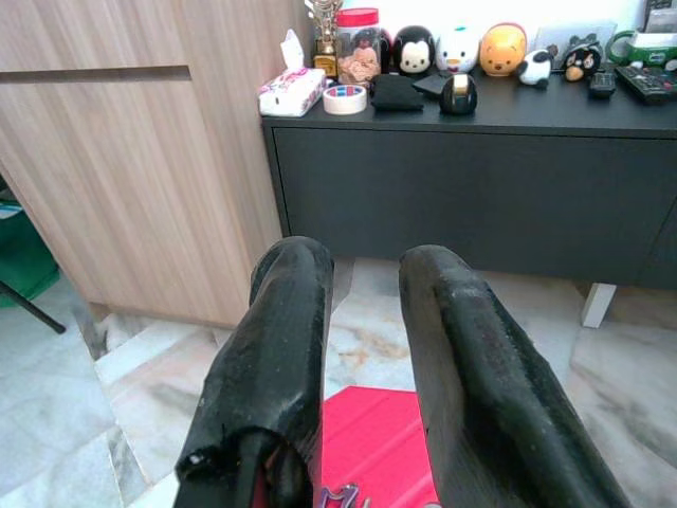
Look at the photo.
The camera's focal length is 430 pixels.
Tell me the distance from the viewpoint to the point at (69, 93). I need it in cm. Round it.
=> 76 centimetres
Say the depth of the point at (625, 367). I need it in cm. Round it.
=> 95 centimetres
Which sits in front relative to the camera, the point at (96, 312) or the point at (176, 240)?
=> the point at (176, 240)
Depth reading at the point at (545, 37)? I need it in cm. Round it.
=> 100 centimetres
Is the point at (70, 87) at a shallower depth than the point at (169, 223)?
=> yes
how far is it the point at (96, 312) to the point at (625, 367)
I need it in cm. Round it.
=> 134 centimetres
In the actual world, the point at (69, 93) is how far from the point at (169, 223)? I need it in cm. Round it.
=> 29 centimetres
